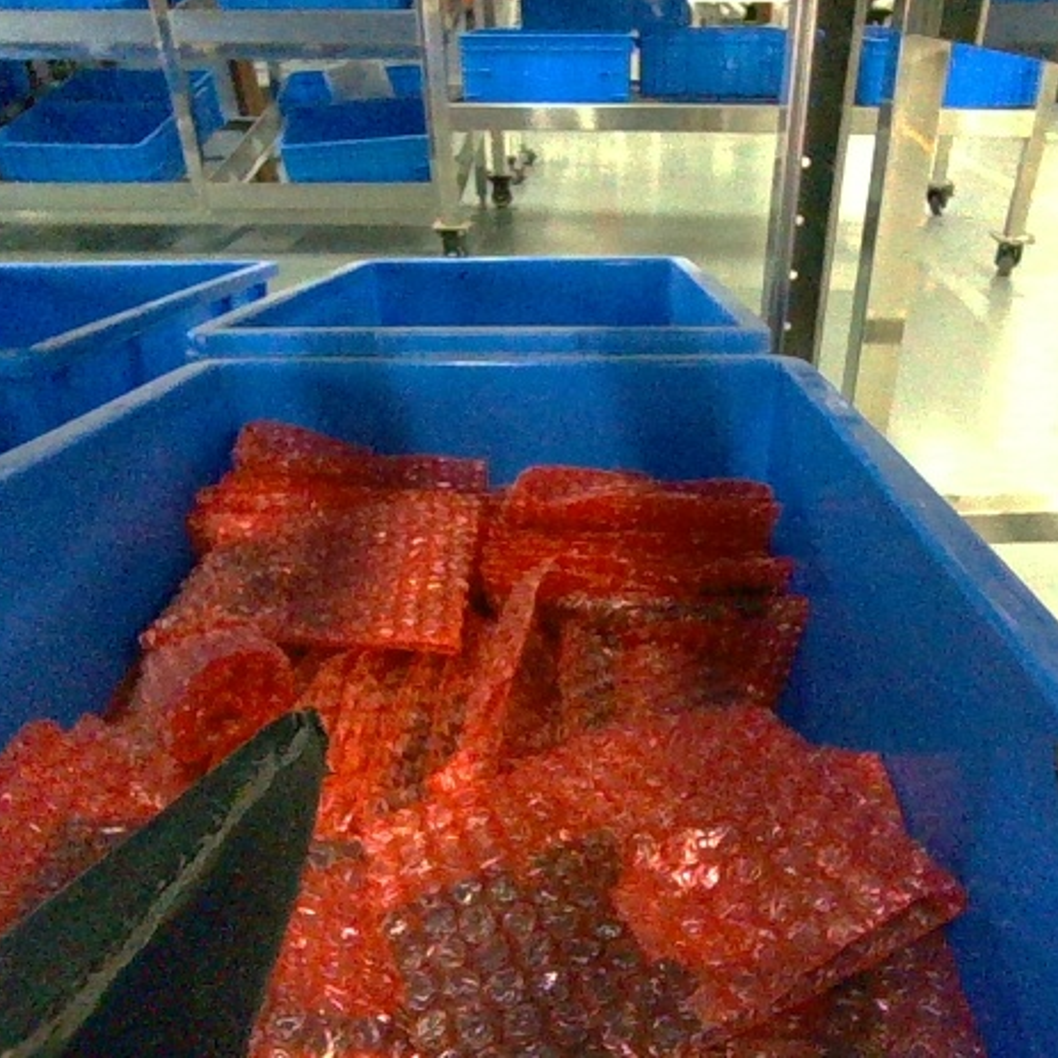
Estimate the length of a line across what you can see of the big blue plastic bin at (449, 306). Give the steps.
True size ≈ 34.7 cm
Endpoints: (247, 308), (741, 305)
Size in pixels = sqrt((741 - 247)^2 + (308 - 305)^2) = 494 px
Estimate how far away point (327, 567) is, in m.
0.418
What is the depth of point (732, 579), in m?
0.439
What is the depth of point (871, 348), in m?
0.810
